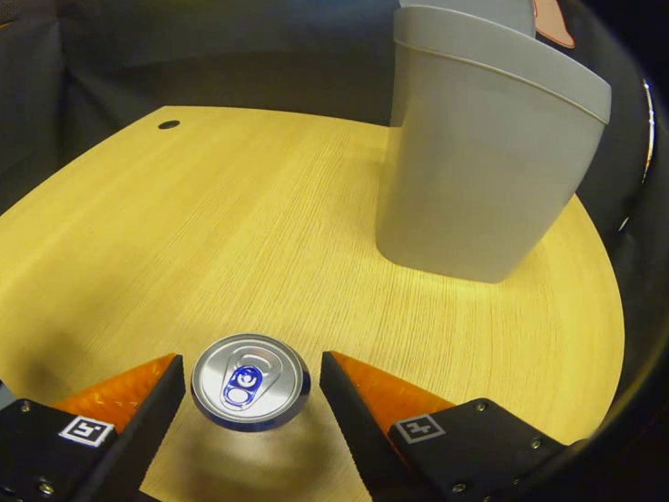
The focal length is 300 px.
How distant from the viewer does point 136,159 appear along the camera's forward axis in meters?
0.41

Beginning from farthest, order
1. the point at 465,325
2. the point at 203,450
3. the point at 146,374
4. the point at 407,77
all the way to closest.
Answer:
the point at 465,325 → the point at 407,77 → the point at 203,450 → the point at 146,374

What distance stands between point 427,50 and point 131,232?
377 mm

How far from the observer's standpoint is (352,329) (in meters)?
0.25

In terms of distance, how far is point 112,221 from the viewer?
0.30 meters

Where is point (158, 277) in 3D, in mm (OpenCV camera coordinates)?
(-178, 33, 256)

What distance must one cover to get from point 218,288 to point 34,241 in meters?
0.31

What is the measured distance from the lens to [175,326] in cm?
22.4

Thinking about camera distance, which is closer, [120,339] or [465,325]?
[120,339]

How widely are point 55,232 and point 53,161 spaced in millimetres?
670

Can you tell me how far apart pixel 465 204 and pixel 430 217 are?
0.122ft

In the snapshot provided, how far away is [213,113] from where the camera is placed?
575 mm

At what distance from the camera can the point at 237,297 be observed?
0.26 metres

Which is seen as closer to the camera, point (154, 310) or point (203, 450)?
point (203, 450)

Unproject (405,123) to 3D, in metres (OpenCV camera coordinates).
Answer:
(0.067, -0.118, 0.220)

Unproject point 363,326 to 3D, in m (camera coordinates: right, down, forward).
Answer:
(0.029, 0.077, 0.258)

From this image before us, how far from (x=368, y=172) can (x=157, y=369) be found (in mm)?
412

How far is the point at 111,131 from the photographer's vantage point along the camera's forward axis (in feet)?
1.95

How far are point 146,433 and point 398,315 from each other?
0.24 metres

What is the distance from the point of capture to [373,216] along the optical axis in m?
0.37

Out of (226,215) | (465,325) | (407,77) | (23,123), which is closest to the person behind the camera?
(407,77)

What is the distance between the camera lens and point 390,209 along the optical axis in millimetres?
285

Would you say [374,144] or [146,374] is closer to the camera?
[146,374]
